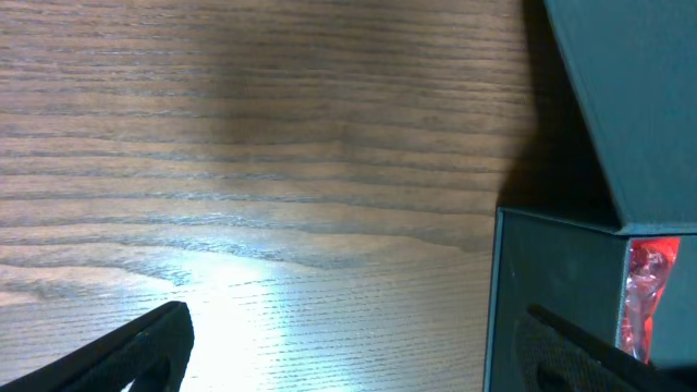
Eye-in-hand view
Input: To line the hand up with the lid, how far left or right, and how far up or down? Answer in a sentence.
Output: To line the gripper up with the lid, it should move 12.9 cm to the right and 6.7 cm up.
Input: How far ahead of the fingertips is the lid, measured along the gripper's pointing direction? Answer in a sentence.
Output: For the fingertips to be even with the lid, the arm must advance 10.9 cm.
